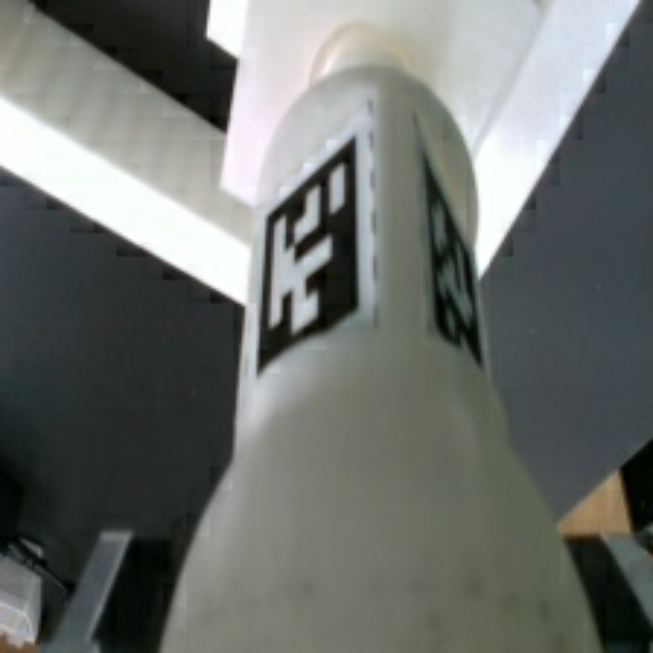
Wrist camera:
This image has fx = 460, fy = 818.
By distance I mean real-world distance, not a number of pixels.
point-to-point distance point column 237, row 257–point column 126, row 432 = 0.17 m
farther target (point column 223, row 30, point column 126, row 432) = point column 126, row 432
sensor-to-point column 237, row 257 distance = 0.18 m
depth at point column 123, row 74 = 0.18 m
